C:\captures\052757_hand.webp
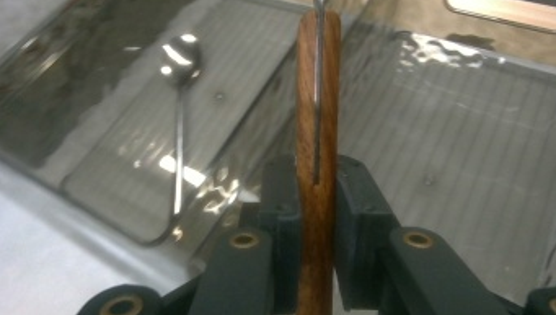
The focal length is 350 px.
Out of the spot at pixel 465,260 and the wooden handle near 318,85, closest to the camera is the wooden handle near 318,85.
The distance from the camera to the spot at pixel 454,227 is 21.7 cm.
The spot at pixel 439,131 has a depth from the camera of 25.1 cm.
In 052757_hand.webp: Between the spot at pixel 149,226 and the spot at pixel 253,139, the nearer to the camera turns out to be the spot at pixel 253,139.
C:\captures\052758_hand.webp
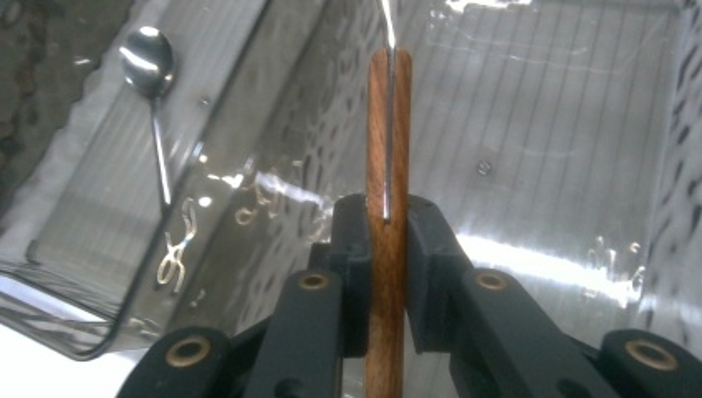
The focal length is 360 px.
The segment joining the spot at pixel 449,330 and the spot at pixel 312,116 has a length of 10.7 cm.
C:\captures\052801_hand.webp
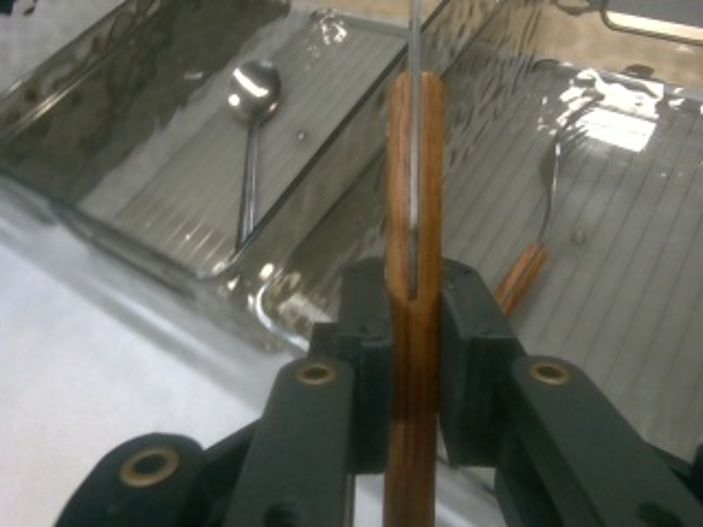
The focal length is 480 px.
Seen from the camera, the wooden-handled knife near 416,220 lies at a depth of 9.3 cm.
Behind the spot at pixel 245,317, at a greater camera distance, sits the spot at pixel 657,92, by 7.9 cm.
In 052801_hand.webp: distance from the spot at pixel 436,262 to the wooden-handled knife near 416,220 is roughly 0.9 cm
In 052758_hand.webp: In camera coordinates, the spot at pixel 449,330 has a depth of 7.7 cm.
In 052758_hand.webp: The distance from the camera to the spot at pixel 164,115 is 23.4 cm.
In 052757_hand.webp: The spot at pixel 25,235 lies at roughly 26.0 cm from the camera.
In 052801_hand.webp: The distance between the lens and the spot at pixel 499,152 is 27.2 cm.
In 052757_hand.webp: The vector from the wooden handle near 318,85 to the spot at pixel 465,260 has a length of 17.4 cm.
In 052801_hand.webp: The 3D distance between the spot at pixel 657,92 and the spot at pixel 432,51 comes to 15.9 cm.
